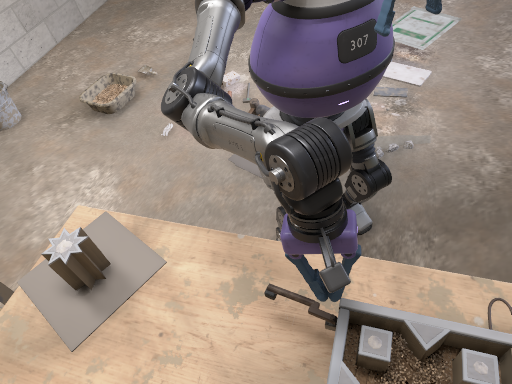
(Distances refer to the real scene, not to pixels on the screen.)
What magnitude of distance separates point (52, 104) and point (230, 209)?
1.820m

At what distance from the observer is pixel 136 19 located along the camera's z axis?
11.941 feet

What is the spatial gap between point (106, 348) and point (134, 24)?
356.6 centimetres

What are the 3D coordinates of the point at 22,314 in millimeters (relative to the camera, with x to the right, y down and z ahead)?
(-442, 232, 719)

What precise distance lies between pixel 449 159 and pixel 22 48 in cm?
337.7

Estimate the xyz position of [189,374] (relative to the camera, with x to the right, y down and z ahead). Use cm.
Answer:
(-10.6, 29.2, 60.7)

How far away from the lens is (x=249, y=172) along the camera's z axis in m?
2.110

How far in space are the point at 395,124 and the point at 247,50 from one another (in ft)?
4.508

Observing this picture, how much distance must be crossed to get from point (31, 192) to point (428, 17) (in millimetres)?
3056

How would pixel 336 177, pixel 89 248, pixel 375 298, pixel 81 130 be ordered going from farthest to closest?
1. pixel 81 130
2. pixel 89 248
3. pixel 375 298
4. pixel 336 177

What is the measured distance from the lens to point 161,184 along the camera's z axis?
214.3 centimetres

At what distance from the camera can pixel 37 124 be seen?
8.871 ft

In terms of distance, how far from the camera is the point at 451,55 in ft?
8.422

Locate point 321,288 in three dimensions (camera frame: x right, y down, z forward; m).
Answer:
(0.087, 0.128, 0.502)

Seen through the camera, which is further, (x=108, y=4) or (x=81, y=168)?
(x=108, y=4)

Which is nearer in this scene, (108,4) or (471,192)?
(471,192)

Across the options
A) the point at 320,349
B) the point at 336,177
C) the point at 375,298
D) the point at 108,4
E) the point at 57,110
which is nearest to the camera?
the point at 336,177

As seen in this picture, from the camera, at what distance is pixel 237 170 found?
7.000 feet

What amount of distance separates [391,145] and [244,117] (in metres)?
1.760

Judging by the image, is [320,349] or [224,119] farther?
[320,349]

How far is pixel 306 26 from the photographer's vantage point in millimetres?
886

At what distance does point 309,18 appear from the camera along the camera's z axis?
0.873m

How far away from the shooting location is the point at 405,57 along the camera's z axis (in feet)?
8.610
